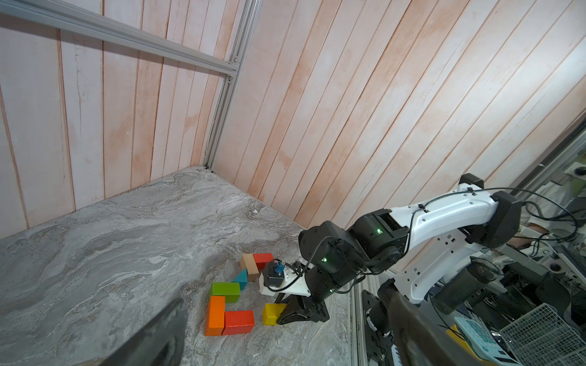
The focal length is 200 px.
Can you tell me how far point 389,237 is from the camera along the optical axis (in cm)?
33.4

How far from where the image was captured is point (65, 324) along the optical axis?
1.034 feet

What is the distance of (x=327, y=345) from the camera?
477 millimetres

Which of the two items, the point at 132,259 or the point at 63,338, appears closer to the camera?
the point at 63,338

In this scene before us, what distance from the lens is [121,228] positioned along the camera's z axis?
478 millimetres

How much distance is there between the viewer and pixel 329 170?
802mm

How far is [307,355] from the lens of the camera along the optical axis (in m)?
0.438

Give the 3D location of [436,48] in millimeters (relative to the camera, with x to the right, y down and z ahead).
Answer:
(443, -387, 609)

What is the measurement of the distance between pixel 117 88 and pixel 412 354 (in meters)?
0.606

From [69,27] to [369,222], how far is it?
550 mm

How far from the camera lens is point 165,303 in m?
0.397

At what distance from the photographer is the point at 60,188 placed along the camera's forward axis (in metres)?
0.420

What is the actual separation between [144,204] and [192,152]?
279 millimetres

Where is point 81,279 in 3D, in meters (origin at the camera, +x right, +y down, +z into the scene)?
(-0.372, 0.156, 0.369)

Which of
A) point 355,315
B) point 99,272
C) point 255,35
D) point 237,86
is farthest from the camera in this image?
point 237,86

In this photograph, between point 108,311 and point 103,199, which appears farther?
point 103,199

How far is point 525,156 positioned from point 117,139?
3.806 feet

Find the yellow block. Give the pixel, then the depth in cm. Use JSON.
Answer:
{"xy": [273, 313], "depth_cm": 41.2}
